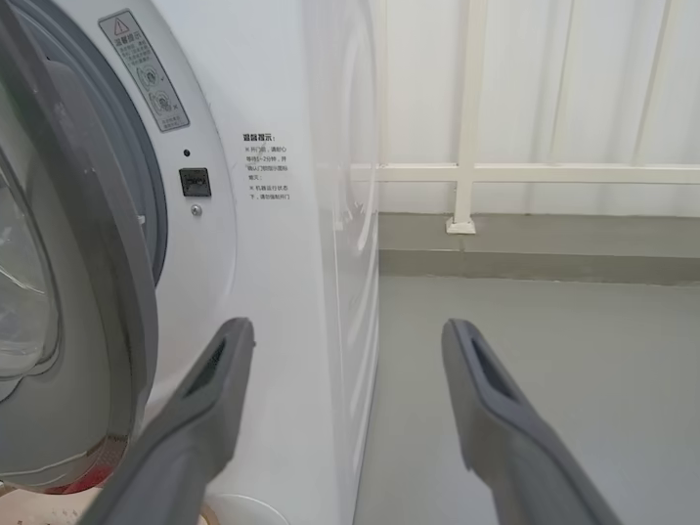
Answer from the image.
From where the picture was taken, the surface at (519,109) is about 1276 mm away.
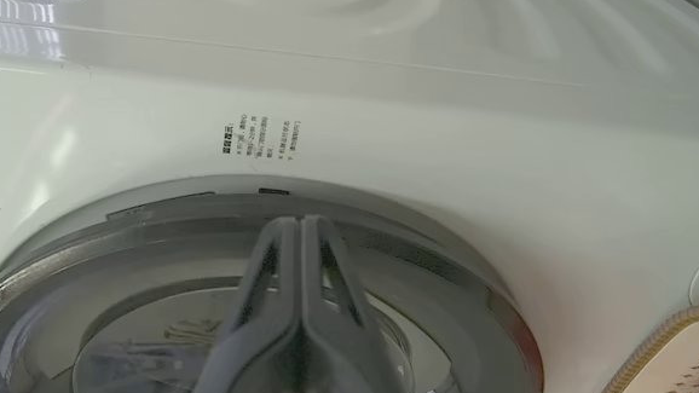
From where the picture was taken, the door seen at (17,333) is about 410 mm away.
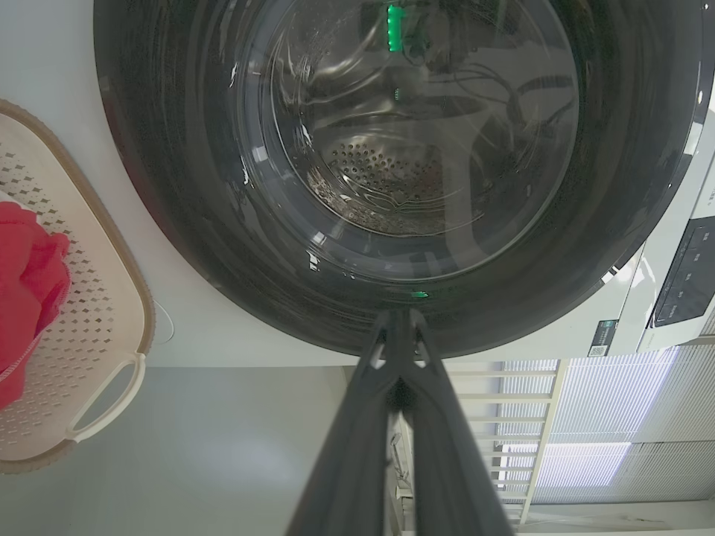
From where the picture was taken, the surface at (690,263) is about 377 mm away.
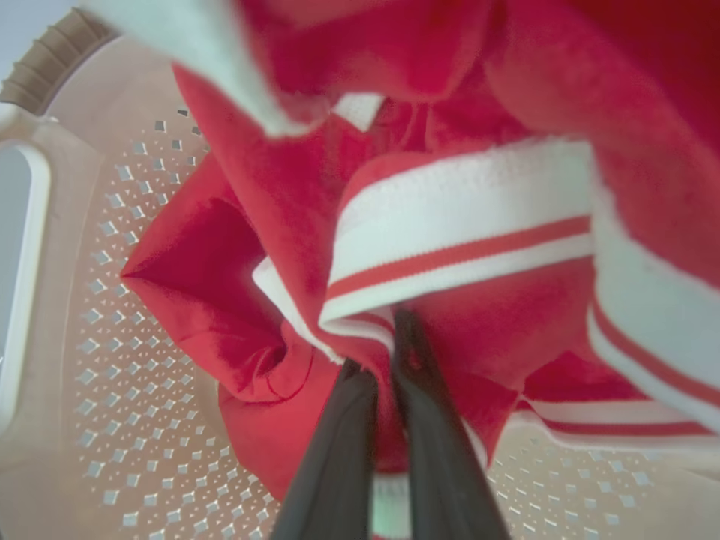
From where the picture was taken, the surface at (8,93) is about 115 mm away.
